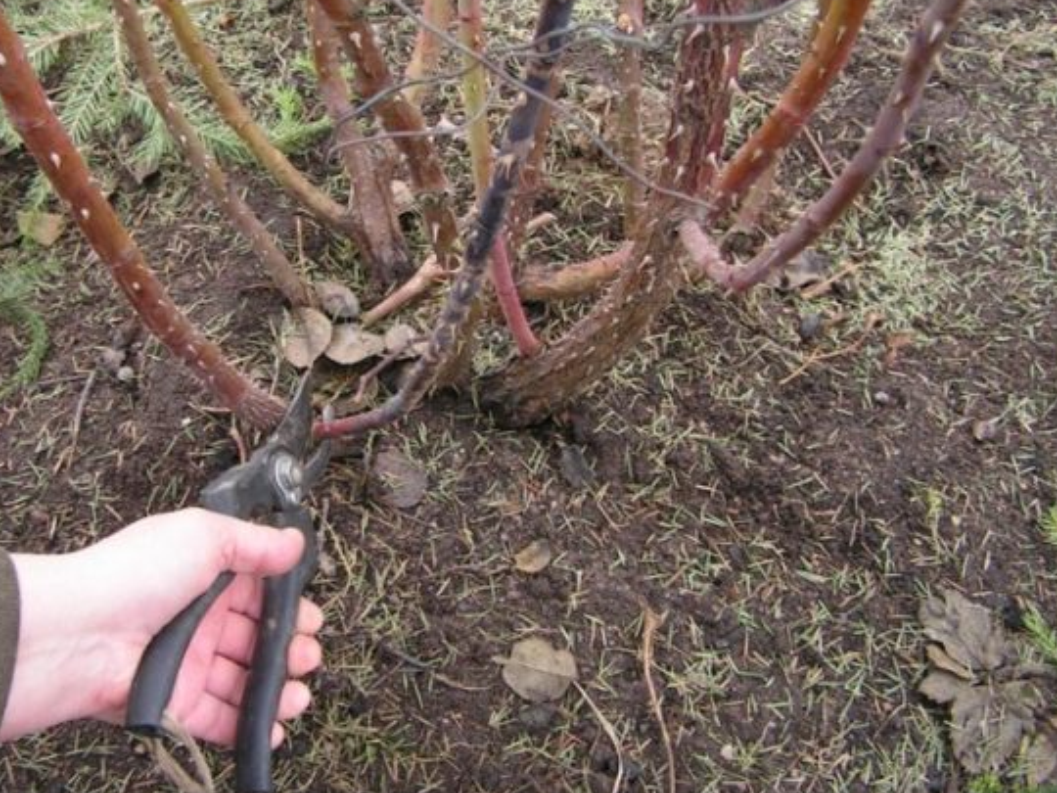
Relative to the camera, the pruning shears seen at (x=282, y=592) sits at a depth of 61.9 cm.
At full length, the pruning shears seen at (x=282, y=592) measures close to 20.0 cm.
